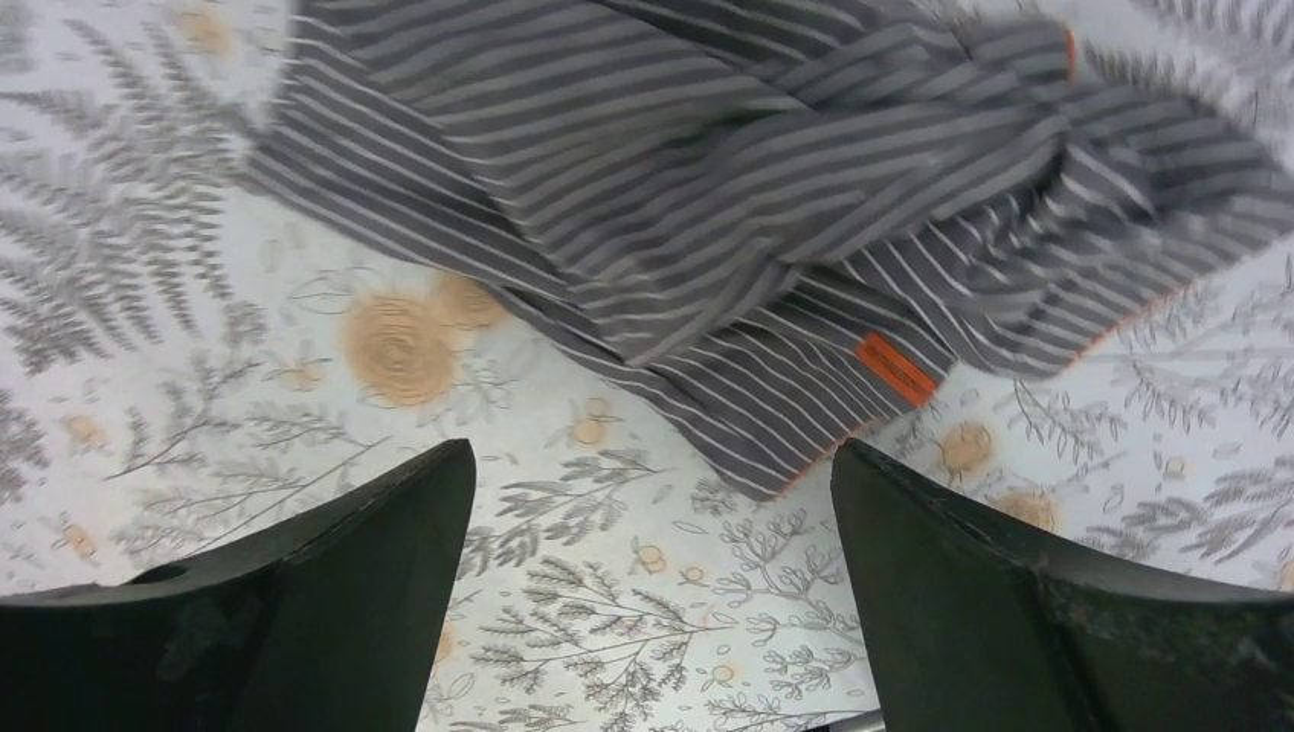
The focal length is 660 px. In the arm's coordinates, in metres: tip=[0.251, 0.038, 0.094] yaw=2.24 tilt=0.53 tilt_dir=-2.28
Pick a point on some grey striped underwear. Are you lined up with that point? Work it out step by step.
Grey striped underwear: pixel (797, 199)
Spot straight below the gripper: (675, 359)
Error right in the image ≈ 0.035 m
Error up in the image ≈ 0.050 m
Image right, in the arm's axes = (cos(yaw), sin(yaw)) = (cos(2.24), sin(2.24)) = (-0.620, 0.784)
Image up, in the arm's axes = (-sin(yaw), cos(yaw)) = (-0.784, -0.620)
Move = error right * image right + error up * image up = 0.035 * (-0.620, 0.784) + 0.050 * (-0.784, -0.620) = (-0.061, -0.004) m
Goal = tip + move = (0.251, 0.038) + (-0.061, -0.004) = (0.190, 0.034) m
Length of the move = sqrt((-0.061)^2 + (-0.004)^2) = 0.061 m
Lined up (within 0.02 m)? 0.061 >= 0.02, so no
